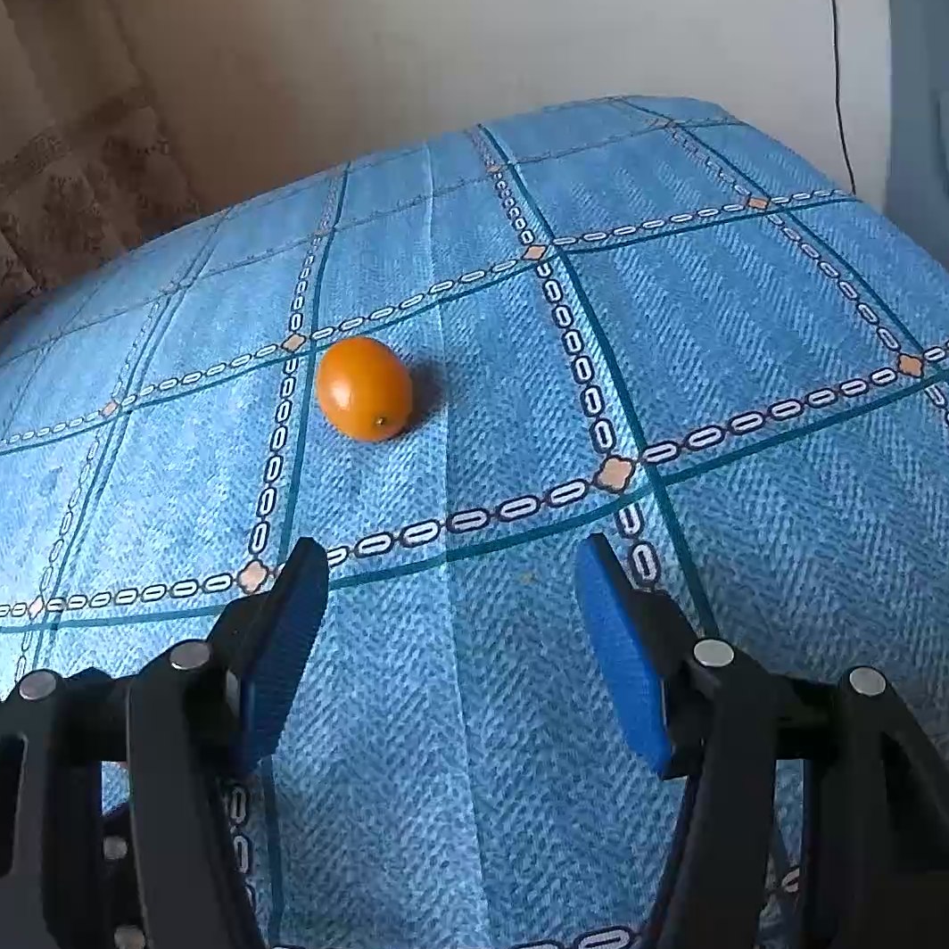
**Jaw opening for the orange fruit seen at (365,387) in millimeters?**
~35 millimeters

**For this image, determine the depth of the blue checked cloth. [millimeters]**
~197 millimeters

